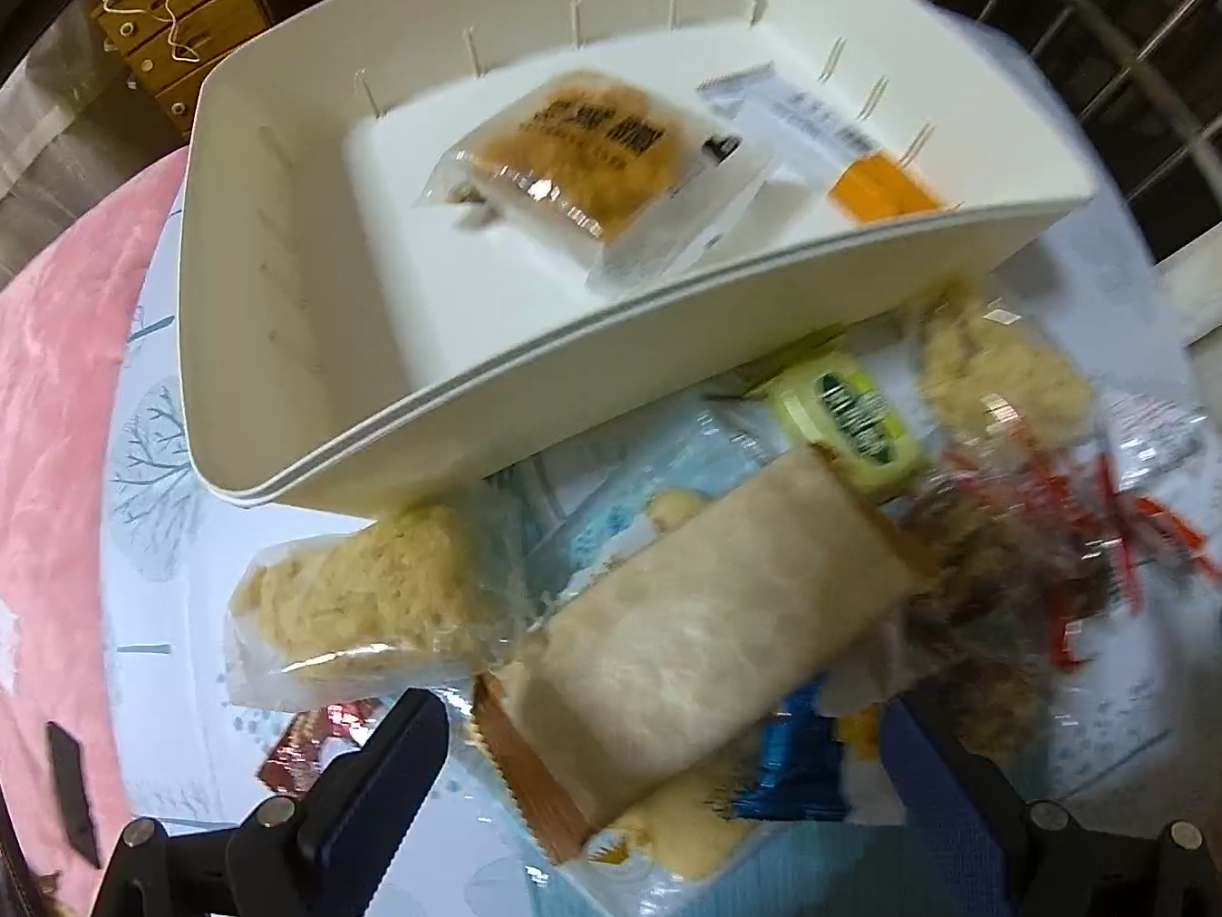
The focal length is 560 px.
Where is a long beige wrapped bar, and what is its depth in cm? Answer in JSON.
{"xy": [707, 646], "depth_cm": 14.0}
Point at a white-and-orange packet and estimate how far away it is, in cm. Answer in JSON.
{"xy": [843, 156], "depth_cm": 19.8}
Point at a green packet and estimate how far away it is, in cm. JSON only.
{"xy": [852, 419], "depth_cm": 18.8}
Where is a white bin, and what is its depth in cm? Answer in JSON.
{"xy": [571, 365], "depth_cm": 12.6}
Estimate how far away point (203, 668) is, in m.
0.18
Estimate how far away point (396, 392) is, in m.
0.19
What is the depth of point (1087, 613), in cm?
18.0
